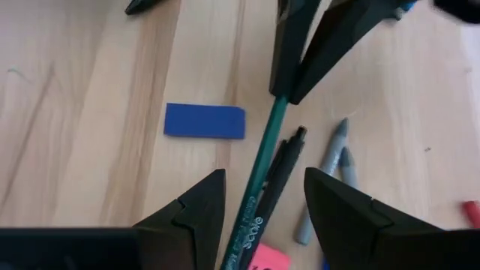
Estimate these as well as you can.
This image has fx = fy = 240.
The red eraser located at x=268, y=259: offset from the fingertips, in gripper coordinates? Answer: 0.5 cm to the right / 5.6 cm down / 0.7 cm forward
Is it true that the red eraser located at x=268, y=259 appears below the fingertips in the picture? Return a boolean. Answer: True
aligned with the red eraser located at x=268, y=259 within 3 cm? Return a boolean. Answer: False
